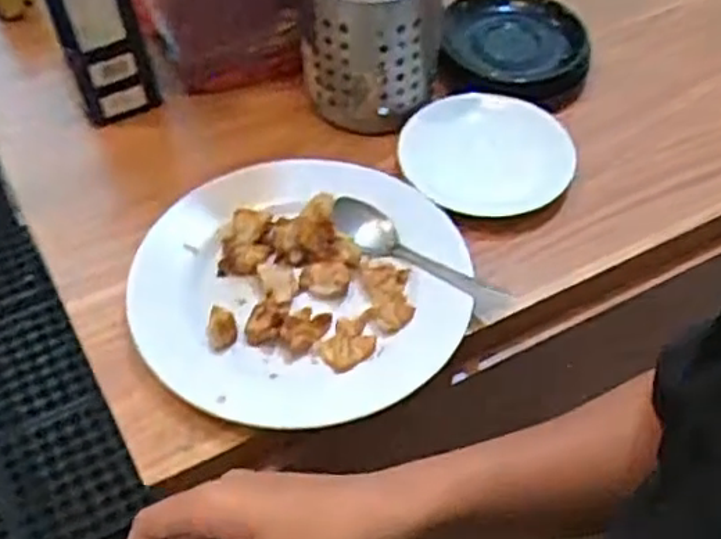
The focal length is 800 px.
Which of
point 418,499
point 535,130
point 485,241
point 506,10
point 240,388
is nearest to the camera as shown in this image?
point 418,499

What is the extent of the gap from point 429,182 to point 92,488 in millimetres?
1150

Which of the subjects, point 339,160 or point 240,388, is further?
point 339,160

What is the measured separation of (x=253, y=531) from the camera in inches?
15.89

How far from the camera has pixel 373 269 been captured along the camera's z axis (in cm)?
61.6

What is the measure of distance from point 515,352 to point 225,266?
0.236m

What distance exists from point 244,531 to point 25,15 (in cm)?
63.6

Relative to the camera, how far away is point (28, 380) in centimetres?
173.3

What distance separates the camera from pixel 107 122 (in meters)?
0.736

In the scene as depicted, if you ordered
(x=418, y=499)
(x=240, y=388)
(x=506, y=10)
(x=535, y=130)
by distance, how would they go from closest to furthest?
1. (x=418, y=499)
2. (x=240, y=388)
3. (x=535, y=130)
4. (x=506, y=10)

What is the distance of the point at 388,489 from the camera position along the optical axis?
420mm

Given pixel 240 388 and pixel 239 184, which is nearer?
pixel 240 388

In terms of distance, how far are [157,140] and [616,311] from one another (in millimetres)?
429

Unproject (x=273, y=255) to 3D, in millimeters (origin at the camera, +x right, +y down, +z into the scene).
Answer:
(-66, -9, 631)

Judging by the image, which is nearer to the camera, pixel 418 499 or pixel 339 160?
pixel 418 499

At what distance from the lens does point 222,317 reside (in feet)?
1.924

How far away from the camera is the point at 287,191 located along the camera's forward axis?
69.3 centimetres

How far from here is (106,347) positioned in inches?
23.68

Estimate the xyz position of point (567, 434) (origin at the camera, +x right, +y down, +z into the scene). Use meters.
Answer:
(0.120, 0.095, 0.447)

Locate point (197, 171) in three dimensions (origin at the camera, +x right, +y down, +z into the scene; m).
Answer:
(-0.146, -0.086, 0.751)

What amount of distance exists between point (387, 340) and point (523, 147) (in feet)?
0.792

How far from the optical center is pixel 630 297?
2.153ft

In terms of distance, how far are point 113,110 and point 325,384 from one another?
327mm
